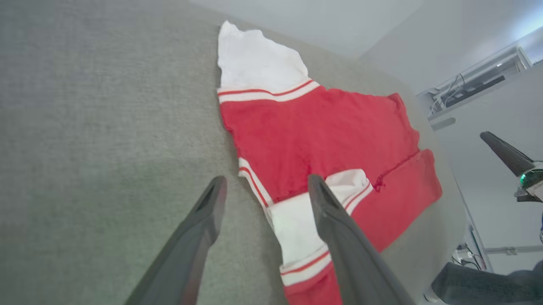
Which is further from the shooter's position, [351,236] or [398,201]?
[398,201]

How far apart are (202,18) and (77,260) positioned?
0.946ft

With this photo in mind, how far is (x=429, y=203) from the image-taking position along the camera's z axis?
0.398 meters

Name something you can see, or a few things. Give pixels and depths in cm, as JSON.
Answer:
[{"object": "folded white sleeve", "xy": [297, 224], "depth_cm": 18.9}]

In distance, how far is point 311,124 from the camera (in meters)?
0.276

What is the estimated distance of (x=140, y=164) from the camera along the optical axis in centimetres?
16.5

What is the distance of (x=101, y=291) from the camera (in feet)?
0.415

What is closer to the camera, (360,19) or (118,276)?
(118,276)

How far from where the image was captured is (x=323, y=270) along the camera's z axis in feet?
0.588

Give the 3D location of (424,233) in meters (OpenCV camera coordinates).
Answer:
(0.277, 0.158, 0.357)

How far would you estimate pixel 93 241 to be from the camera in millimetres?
134

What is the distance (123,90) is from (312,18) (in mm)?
496

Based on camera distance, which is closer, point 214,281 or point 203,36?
point 214,281

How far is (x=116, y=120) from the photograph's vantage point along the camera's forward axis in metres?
0.169

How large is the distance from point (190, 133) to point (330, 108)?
209 mm

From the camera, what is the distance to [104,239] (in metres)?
0.137

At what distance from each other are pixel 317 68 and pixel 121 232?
352mm

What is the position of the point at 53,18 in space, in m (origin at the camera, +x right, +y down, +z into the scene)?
(-0.203, -0.119, 0.179)
